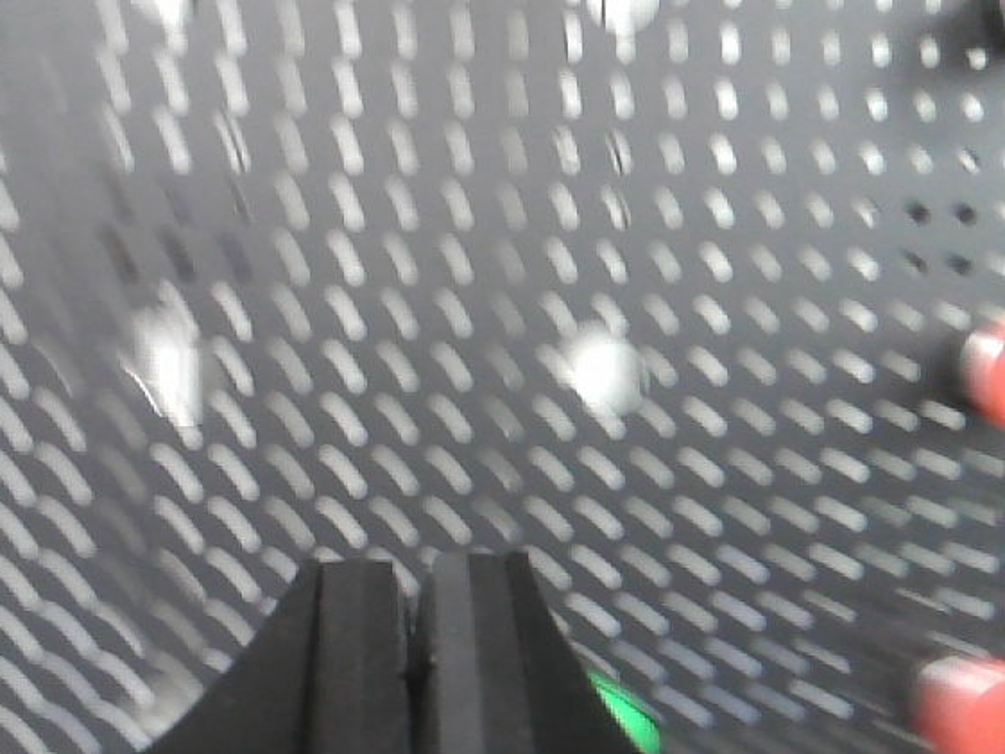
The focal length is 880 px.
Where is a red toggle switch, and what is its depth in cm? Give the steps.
Location: (982, 357)
Endpoints: (982, 328), (982, 412)
Size in the image = 412 − 328 = 84 px
Physical size ≈ 2.7 cm
Distance from the camera = focal length × physical size ÷ size in the image = 880 × 2.7 ÷ 84 = 28.3 cm
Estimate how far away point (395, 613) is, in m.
0.10
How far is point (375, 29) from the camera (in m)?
0.26
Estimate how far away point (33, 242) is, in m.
0.26
